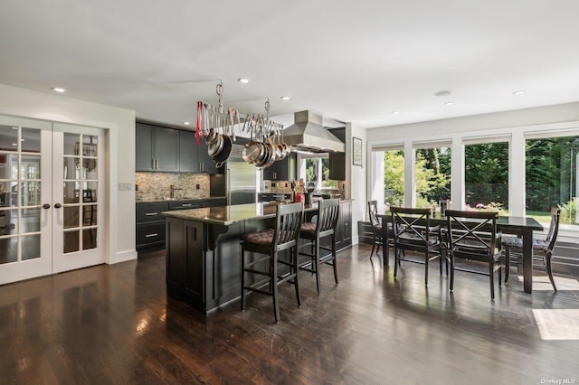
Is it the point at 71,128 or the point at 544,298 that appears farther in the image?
the point at 71,128

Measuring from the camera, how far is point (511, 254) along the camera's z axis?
3.99m

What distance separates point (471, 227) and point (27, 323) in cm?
459

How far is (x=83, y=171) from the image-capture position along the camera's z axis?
4145 millimetres

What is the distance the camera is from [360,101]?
410 cm

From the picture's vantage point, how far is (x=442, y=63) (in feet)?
9.21

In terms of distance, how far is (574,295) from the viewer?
3107 mm

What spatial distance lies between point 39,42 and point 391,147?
17.5 feet

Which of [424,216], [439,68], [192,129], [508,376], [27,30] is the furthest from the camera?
[192,129]

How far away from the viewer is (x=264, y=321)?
99.3 inches

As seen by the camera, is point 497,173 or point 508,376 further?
point 497,173

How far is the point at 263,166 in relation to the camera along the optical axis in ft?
13.8

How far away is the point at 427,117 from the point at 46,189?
19.1 ft

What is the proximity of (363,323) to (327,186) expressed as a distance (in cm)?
464

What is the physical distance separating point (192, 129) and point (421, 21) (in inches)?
195

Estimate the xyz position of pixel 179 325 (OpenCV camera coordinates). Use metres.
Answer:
(-0.92, 1.12, 2.43)

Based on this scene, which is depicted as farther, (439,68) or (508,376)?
(439,68)

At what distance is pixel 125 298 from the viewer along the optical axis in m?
3.00

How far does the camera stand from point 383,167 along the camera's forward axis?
5992mm

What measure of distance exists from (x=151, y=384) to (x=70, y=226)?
3271 millimetres

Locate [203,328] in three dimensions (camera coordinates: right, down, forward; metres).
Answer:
(-0.71, 1.12, 2.39)

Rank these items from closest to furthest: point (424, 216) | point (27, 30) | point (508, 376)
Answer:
1. point (508, 376)
2. point (27, 30)
3. point (424, 216)

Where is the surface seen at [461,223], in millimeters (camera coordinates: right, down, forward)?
(1999, 362, 3359)
